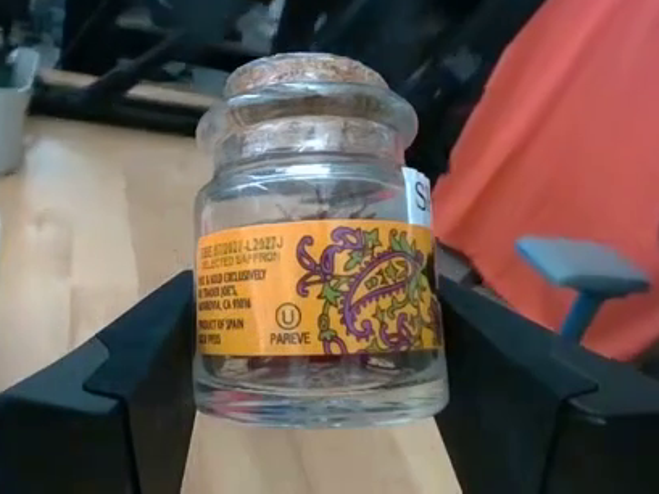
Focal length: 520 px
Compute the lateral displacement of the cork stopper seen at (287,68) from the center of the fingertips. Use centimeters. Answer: Left by 0.4 cm.
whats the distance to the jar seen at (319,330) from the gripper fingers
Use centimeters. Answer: 3.4 cm.
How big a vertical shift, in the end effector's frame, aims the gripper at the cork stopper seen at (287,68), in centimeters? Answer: Up by 4.7 cm.
